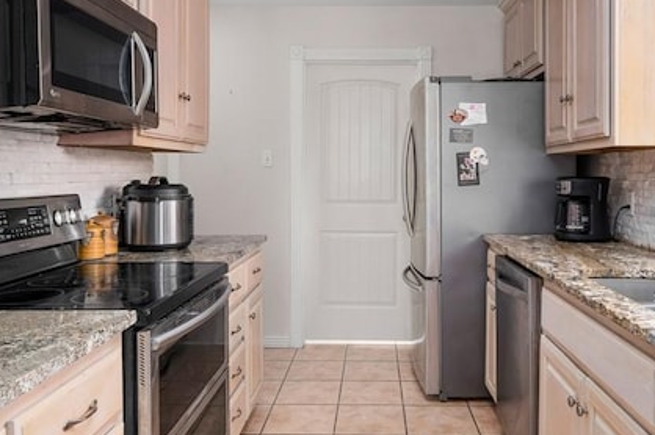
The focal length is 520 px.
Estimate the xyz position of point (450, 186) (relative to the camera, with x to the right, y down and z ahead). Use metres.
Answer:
(0.63, -0.16, 2.59)

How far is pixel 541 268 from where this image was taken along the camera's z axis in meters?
1.74

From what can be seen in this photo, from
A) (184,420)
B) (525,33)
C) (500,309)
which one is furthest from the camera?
(525,33)

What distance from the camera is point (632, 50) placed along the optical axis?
1768 millimetres

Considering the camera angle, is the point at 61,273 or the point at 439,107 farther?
the point at 439,107

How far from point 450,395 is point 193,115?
1.90 m

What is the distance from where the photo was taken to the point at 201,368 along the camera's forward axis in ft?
5.66

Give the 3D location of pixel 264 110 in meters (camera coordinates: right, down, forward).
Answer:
(-0.42, -0.74, 3.54)

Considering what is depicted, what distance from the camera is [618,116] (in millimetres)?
1796

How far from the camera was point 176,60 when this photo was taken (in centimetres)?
225

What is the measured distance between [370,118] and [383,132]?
0.13 meters

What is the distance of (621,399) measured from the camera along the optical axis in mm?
1211

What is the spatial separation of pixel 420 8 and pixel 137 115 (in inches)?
90.8

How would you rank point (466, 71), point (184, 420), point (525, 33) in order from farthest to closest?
1. point (466, 71)
2. point (525, 33)
3. point (184, 420)

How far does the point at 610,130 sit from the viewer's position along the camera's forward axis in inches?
71.9

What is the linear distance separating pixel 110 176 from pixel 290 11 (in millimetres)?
1736

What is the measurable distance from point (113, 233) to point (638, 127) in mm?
2058

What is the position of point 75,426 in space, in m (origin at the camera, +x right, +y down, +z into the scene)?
(-0.48, 0.40, 1.10)

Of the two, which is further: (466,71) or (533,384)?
(466,71)

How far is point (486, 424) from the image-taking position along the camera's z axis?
2.49 m

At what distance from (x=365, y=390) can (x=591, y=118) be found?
185cm

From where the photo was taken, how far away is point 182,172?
12.0ft

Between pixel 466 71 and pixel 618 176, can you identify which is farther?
pixel 466 71
